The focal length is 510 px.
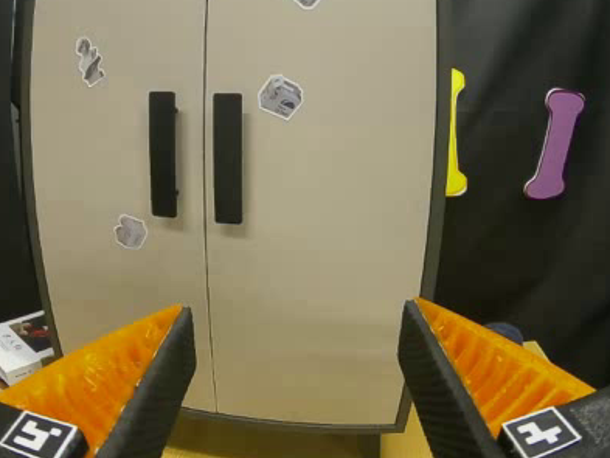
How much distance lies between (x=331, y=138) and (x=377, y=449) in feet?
0.46

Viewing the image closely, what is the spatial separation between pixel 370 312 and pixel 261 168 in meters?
0.05

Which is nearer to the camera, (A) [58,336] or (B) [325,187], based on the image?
(B) [325,187]

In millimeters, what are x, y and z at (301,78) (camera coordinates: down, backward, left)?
(-39, -109, 1)

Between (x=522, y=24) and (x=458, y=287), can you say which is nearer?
(x=522, y=24)

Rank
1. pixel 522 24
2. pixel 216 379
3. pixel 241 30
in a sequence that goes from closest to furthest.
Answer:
pixel 241 30
pixel 216 379
pixel 522 24

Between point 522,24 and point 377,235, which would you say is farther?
point 522,24

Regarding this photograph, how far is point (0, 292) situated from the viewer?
28.3cm

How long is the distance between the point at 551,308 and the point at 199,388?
0.25 metres

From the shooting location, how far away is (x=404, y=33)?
10.4 cm

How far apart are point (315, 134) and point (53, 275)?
0.330ft

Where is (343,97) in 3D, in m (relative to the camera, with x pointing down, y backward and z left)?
(-0.034, -0.109, -0.009)

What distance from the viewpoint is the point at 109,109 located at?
0.394ft

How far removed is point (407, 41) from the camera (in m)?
0.10

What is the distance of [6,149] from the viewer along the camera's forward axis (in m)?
0.26

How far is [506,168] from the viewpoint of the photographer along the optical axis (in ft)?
0.83

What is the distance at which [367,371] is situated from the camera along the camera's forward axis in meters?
0.14

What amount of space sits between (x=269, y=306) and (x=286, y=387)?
0.03 m

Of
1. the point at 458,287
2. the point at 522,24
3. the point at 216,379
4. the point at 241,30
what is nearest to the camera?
the point at 241,30

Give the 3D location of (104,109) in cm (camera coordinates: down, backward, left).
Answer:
(-3.5, -12.0, 5.4)

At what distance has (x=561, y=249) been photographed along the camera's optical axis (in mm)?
283

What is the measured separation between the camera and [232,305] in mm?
133
